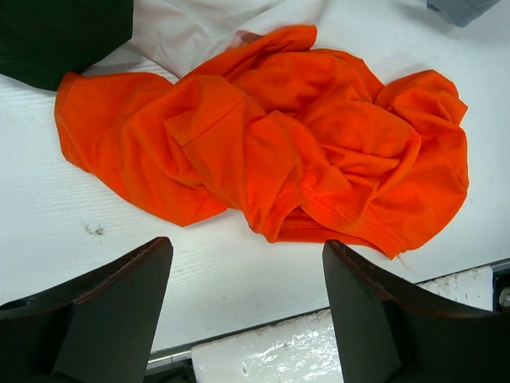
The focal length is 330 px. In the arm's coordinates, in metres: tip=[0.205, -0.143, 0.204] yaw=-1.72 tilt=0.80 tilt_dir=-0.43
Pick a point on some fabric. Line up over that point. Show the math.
Fabric: pixel (43, 38)
Spot straight below the gripper: (204, 205)
Error right in the picture ≈ -0.114 m
Error up in the picture ≈ 0.123 m
Picture right, in the arm's axes = (cos(yaw), sin(yaw)) = (cos(-1.72), sin(-1.72)) = (-0.149, -0.989)
Picture up, in the arm's axes = (-sin(yaw), cos(yaw)) = (0.989, -0.149)
Move = error right × picture right + error up × picture up = -0.114 × (-0.149, -0.989) + 0.123 × (0.989, -0.149) = (0.139, 0.094) m
New position = tip + move = (0.205, -0.143) + (0.139, 0.094) = (0.344, -0.049) m
Distance to move = √(0.139² + 0.094²) = 0.168 m
Lined up already (within 0.02 m)? 0.168 ≥ 0.02, so no
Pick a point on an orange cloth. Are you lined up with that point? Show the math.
Orange cloth: pixel (284, 132)
Spot straight below the gripper: (204, 205)
Error right in the picture ≈ 0.058 m
Error up in the picture ≈ 0.062 m
Picture right, in the arm's axes = (cos(yaw), sin(yaw)) = (cos(-1.72), sin(-1.72)) = (-0.149, -0.989)
Picture up, in the arm's axes = (-sin(yaw), cos(yaw)) = (0.989, -0.149)
Move = error right × picture right + error up × picture up = 0.058 × (-0.149, -0.989) + 0.062 × (0.989, -0.149) = (0.053, -0.067) m
New position = tip + move = (0.205, -0.143) + (0.053, -0.067) = (0.258, -0.210) m
Distance to move = √(0.053² + (-0.067)²) = 0.085 m
Lined up (within 0.02 m)? 0.085 ≥ 0.02, so no
